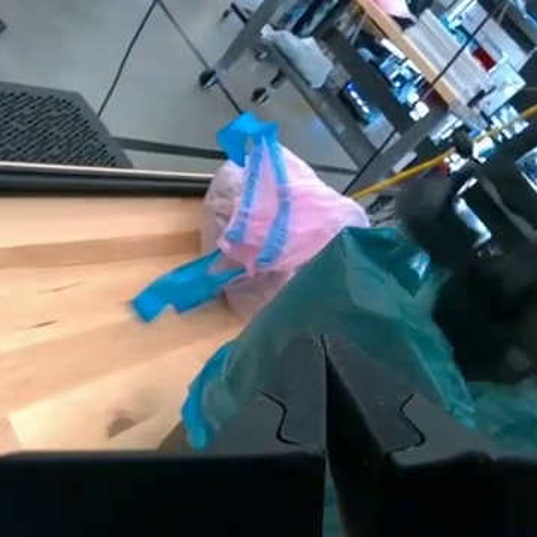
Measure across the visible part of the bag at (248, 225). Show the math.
Physical size ≈ 19.0 cm
Endpoints: (173, 305), (307, 164)
Apparent size = √((307 − 173)² + (305 − 164)²) = 195 px
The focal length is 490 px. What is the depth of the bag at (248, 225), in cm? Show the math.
Depth = focal length × physical size / apparent size = 490 × 19.0 / 195 = 47.7 cm
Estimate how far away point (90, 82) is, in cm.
213.9
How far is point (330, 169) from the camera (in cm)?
340.1
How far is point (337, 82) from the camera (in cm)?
323.2
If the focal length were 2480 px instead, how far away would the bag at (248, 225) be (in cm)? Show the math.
Depth = focal length × physical size / apparent size = 2480 × 19.0 / 195 = 241.6 cm
